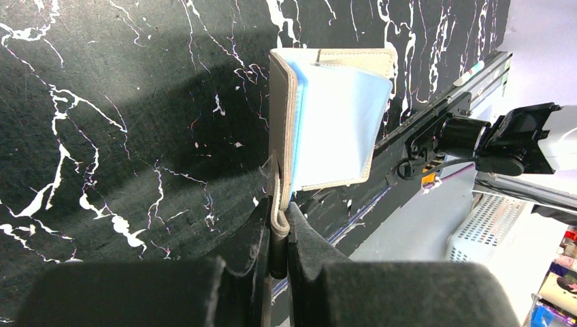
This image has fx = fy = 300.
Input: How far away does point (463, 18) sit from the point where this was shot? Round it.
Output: approximately 42 centimetres
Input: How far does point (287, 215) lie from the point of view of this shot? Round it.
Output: approximately 11 centimetres
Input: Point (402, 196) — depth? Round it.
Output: approximately 46 centimetres
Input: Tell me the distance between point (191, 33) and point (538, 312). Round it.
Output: approximately 305 centimetres
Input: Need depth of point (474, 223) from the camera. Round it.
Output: approximately 74 centimetres
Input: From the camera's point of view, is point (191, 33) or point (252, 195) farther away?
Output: point (252, 195)
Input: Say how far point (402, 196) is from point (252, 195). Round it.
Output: approximately 30 centimetres
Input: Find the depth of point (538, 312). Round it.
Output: approximately 218 centimetres
